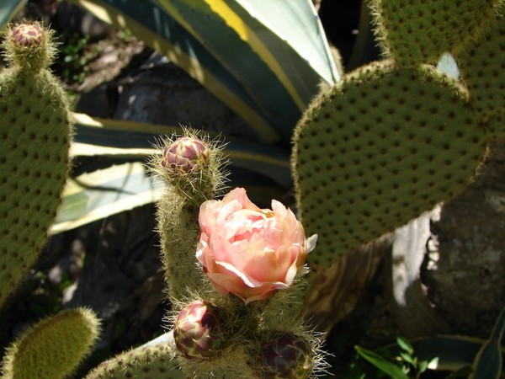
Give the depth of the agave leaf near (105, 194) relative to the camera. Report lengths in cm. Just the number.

73.1

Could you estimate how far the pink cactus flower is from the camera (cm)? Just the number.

43.9

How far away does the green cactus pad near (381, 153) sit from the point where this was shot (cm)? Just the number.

62.4

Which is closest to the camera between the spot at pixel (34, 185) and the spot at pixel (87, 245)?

spot at pixel (34, 185)

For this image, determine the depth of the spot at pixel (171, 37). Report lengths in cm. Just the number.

80.5

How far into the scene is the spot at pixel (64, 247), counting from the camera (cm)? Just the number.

91.0

